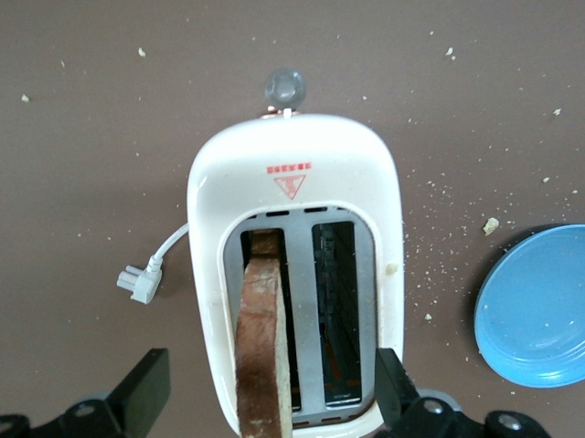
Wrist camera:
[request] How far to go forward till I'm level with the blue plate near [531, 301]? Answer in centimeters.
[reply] 23.6 cm
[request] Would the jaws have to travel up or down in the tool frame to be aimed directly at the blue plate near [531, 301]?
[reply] Down
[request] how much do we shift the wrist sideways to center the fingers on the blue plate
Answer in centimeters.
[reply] Right 28.1 cm
